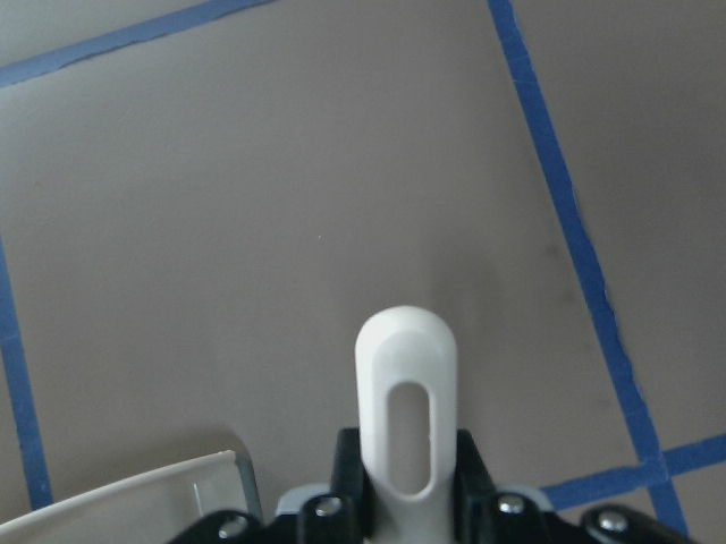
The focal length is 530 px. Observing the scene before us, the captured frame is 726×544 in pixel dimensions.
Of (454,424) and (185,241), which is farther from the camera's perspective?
(185,241)

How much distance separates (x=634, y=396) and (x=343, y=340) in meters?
0.118

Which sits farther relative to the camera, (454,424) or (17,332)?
(17,332)

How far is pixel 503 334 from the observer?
21.4cm

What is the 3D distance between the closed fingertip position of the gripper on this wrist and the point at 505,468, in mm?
67

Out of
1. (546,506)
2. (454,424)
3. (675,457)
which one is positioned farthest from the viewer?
(675,457)

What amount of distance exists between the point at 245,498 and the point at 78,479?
71 millimetres

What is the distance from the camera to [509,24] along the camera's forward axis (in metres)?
0.228

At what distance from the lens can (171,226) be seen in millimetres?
229

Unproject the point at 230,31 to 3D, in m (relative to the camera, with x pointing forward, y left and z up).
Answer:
(0.237, 0.060, 0.110)

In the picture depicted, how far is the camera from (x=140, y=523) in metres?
0.209

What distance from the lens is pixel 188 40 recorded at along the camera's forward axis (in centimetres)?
23.8

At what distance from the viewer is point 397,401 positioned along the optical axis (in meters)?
0.133

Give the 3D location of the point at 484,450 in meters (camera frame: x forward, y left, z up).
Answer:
(0.209, -0.048, -0.070)

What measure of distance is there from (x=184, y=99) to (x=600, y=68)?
18.1cm

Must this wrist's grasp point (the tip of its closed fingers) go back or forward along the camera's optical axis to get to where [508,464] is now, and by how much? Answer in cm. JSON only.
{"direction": "forward", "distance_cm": 4.7}

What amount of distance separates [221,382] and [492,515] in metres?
0.140

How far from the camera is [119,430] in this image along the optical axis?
22.0 centimetres

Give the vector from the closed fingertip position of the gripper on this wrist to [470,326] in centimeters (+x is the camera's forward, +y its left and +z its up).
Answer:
(5.4, -3.1, 3.6)

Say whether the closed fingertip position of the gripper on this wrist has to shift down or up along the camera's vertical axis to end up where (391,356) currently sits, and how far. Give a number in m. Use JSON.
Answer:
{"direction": "up", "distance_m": 0.037}

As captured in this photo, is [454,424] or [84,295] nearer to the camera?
[454,424]

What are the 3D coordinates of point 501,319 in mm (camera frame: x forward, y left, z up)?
(214, -56, -18)

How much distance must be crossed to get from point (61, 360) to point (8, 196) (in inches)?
3.10

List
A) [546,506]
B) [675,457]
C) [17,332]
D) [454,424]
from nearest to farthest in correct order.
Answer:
[546,506], [454,424], [675,457], [17,332]

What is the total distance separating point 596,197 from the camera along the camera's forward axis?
217 millimetres

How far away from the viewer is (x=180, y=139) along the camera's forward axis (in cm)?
23.3
